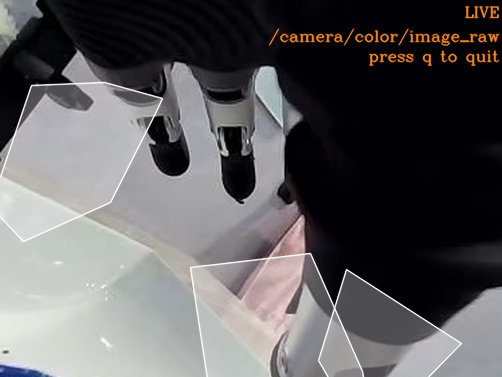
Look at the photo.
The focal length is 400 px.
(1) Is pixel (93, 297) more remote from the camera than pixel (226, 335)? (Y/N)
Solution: Y
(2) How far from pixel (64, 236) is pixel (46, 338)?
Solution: 4.5 in
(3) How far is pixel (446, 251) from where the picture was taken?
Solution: 2.4 in
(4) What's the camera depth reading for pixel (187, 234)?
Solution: 29.6 in
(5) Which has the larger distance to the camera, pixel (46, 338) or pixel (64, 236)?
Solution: pixel (64, 236)
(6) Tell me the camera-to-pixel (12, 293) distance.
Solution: 16.7 in
